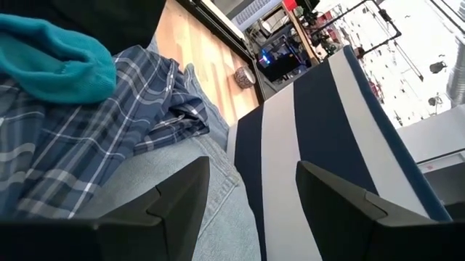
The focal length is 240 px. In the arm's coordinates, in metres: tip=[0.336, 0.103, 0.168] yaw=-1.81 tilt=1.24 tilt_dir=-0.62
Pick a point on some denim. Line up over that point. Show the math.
Denim: pixel (163, 164)
Going straight down, the gripper lands at: (149, 216)
Offset right in the image ≈ 0.012 m
Offset up in the image ≈ 0.053 m
Image right, in the arm's axes = (cos(yaw), sin(yaw)) = (cos(-1.81), sin(-1.81)) = (-0.237, -0.972)
Image up, in the arm's axes = (-sin(yaw), cos(yaw)) = (0.972, -0.237)
Move = offset right × image right + offset up × image up = 0.012 × (-0.237, -0.972) + 0.053 × (0.972, -0.237) = (0.049, -0.024) m
Goal = tip + move = (0.336, 0.103) + (0.049, -0.024) = (0.385, 0.079) m
Distance to move = √(0.049² + (-0.024)²) = 0.055 m
Lined up before the move (within 0.02 m)? 0.055 ≥ 0.02, so no
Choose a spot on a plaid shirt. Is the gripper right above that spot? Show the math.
Plaid shirt: pixel (86, 138)
Going straight down, the gripper lands at: (149, 216)
Offset right in the image ≈ -0.053 m
Offset up in the image ≈ 0.036 m
Image right, in the arm's axes = (cos(yaw), sin(yaw)) = (cos(-1.81), sin(-1.81)) = (-0.237, -0.972)
Image up, in the arm's axes = (-sin(yaw), cos(yaw)) = (0.972, -0.237)
Move = offset right × image right + offset up × image up = -0.053 × (-0.237, -0.972) + 0.036 × (0.972, -0.237) = (0.048, 0.043) m
Goal = tip + move = (0.336, 0.103) + (0.048, 0.043) = (0.384, 0.146) m
Distance to move = √(0.048² + 0.043²) = 0.064 m
Lined up (within 0.02 m)? 0.064 ≥ 0.02, so no
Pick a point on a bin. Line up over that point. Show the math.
Bin: pixel (319, 109)
Going straight down, the gripper lands at: (149, 216)
Offset right in the image ≈ 0.156 m
Offset up in the image ≈ 0.163 m
Image right, in the arm's axes = (cos(yaw), sin(yaw)) = (cos(-1.81), sin(-1.81)) = (-0.237, -0.972)
Image up, in the arm's axes = (-sin(yaw), cos(yaw)) = (0.972, -0.237)
Move = offset right × image right + offset up × image up = 0.156 × (-0.237, -0.972) + 0.163 × (0.972, -0.237) = (0.121, -0.190) m
Goal = tip + move = (0.336, 0.103) + (0.121, -0.190) = (0.457, -0.087) m
Distance to move = √(0.121² + (-0.190)²) = 0.225 m
Lined up before the move (within 0.02 m)? 0.225 ≥ 0.02, so no
